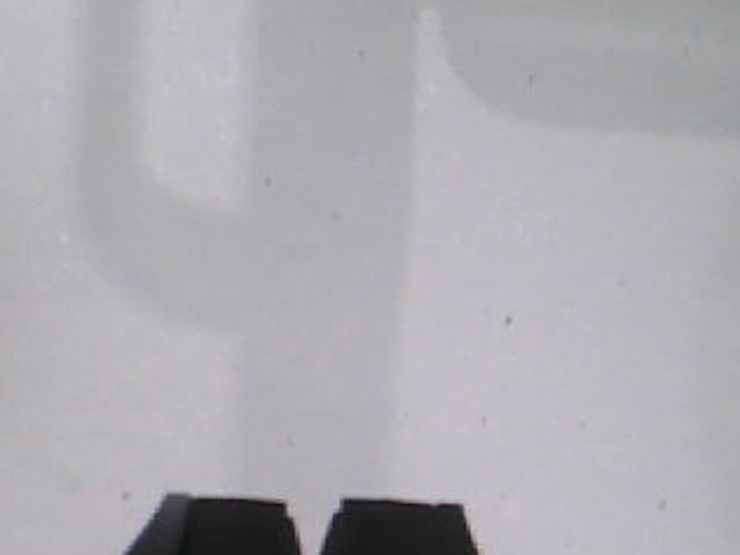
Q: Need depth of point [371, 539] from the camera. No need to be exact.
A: Depth: 105 millimetres.
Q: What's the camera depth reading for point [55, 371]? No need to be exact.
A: 272 millimetres, roughly.
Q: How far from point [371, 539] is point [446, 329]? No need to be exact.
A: 187 millimetres
